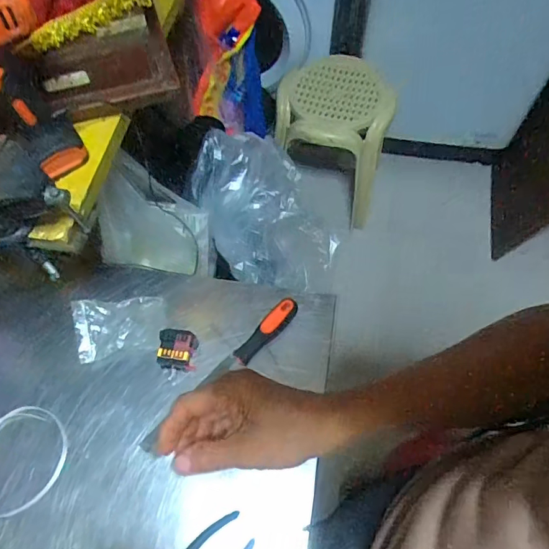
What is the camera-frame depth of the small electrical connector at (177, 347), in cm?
59.9
